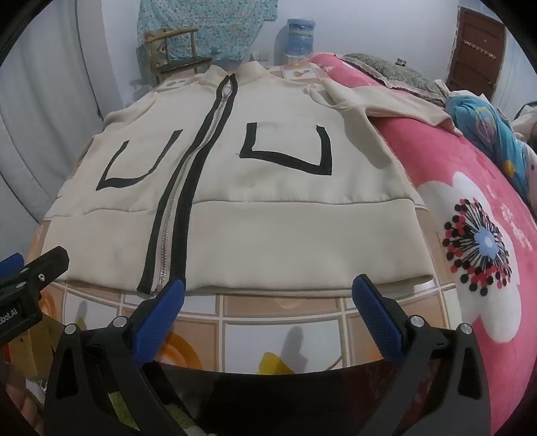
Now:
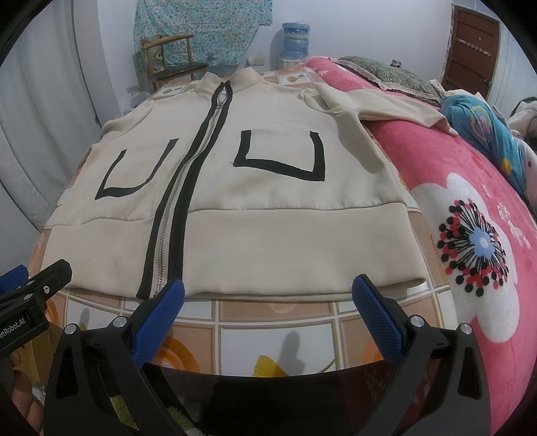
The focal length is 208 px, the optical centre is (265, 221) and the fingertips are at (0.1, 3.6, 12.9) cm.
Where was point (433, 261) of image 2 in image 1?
[439, 259]
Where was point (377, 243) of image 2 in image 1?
[385, 239]
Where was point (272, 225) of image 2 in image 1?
[279, 218]
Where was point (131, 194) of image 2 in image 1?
[134, 185]
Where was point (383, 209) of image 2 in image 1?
[390, 205]
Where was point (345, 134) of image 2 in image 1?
[351, 129]
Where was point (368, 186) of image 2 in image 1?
[376, 182]
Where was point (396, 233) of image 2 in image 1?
[404, 229]
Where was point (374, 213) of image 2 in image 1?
[382, 209]
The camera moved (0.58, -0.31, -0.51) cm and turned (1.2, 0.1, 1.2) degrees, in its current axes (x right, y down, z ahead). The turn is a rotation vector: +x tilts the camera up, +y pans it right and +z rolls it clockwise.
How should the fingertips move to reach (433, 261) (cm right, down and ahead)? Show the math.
Match in image 1: (439, 259)
Lens distortion: too large to triangulate
Estimated depth ≈ 15.5 cm
Right of the camera ≈ 16.8 cm
Down from the camera ≈ 4.0 cm
Offset = (right, down, depth) - fingertips = (16.8, 4.0, 15.5) - (0.1, 3.6, 12.9) = (16.7, 0.4, 2.6) cm
Between the fingers? no
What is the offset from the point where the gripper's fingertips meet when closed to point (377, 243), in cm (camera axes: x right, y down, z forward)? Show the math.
Match in image 1: (385, 239)
Lens distortion: too large to triangulate
Estimated depth ≈ 17.6 cm
Right of the camera ≈ 10.6 cm
Down from the camera ≈ 2.1 cm
Offset = (right, down, depth) - fingertips = (10.6, 2.1, 17.6) - (0.1, 3.6, 12.9) = (10.5, -1.5, 4.7) cm
Between the fingers? no
